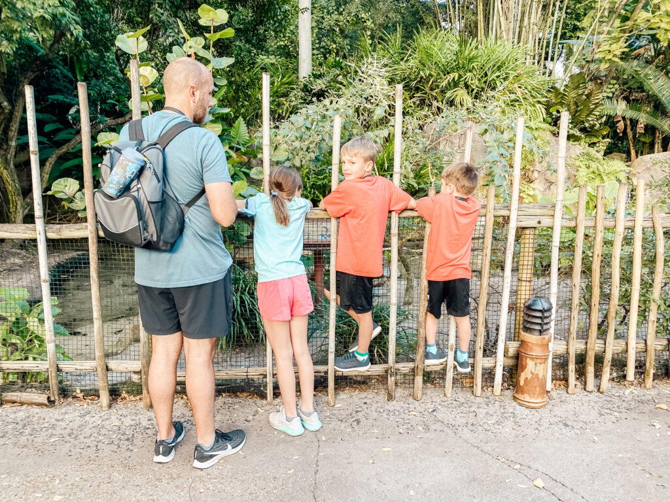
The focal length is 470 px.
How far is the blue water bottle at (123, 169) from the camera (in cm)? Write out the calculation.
Opposite edges: (138, 151), (107, 194)
Actual size ~ 24.5 cm
Apparent size = sqrt((138 - 107)**2 + (194 - 151)**2) = 53 px
Depth = focal length * actual size / apparent size = 470 * 24.5 / 53 = 217.3 cm
